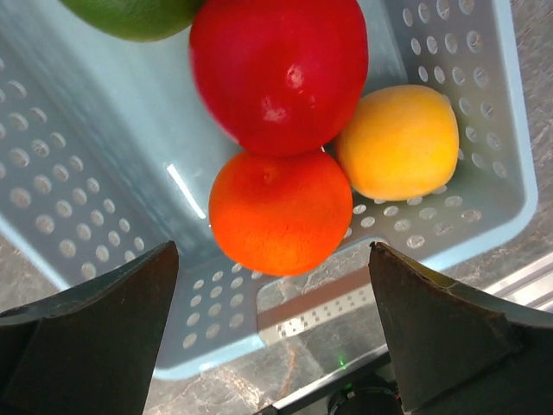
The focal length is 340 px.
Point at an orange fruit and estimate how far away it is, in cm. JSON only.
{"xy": [281, 209], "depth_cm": 15.5}
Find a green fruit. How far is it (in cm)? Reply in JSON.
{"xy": [141, 21], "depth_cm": 13.6}
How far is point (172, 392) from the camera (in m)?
0.304
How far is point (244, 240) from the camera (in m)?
0.162
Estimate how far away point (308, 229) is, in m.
0.156
